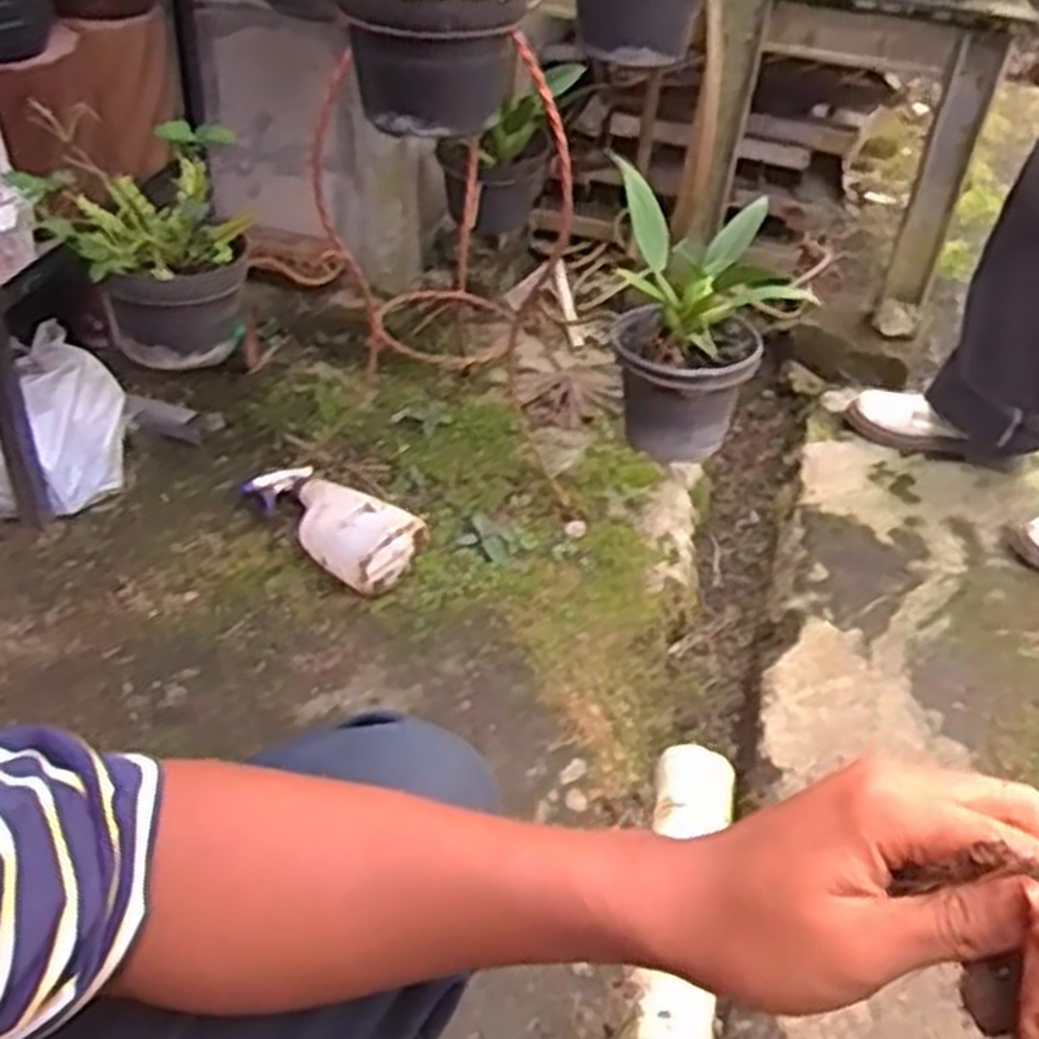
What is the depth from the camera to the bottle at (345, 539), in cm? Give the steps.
Edges: (246, 482), (408, 569)
True size across the view ≈ 23.5 cm
Size in the image = √((408 - 246)² + (569 - 482)²) = 184 px
Focal length ≈ 1040 px
Depth = focal length × true size / size in the image = 1040 × 23.5 / 184 = 132.8 cm
